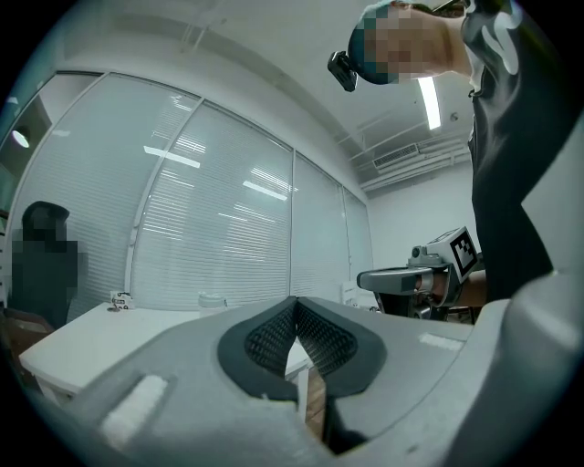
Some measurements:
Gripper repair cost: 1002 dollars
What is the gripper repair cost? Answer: 1002 dollars
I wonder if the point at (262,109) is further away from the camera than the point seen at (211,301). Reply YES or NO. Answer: YES.
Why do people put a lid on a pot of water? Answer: It traps heat so the water boils sooner.
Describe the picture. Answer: A fisheye view past dark gripper jaws shows a white table, glass panels with blinds, a person in dark clothes leaning in on the right with another gripper device, and a dark figure on the left.
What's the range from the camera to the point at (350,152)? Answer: 2.6 m.
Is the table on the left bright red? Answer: No, it's white.
